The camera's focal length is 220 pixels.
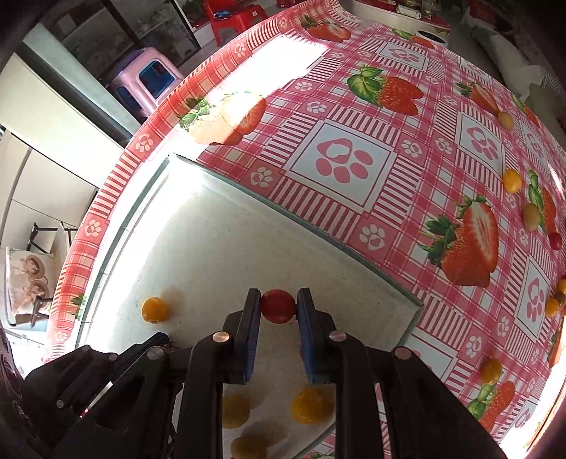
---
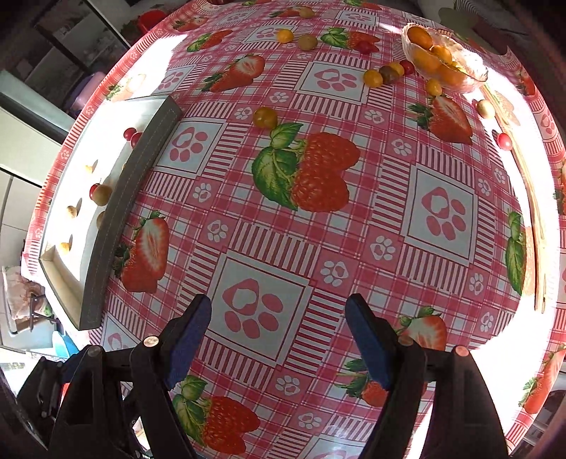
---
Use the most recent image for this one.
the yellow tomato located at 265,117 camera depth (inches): 7
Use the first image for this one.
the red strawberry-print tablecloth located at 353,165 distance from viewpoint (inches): 6
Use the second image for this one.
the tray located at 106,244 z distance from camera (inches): 7
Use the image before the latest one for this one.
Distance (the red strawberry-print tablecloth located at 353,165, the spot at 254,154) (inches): 3
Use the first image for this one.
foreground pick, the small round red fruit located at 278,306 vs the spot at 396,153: small round red fruit located at 278,306
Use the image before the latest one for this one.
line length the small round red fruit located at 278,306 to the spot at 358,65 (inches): 11
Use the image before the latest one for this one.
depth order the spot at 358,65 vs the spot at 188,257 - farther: spot at 358,65
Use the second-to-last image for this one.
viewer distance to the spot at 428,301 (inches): 5
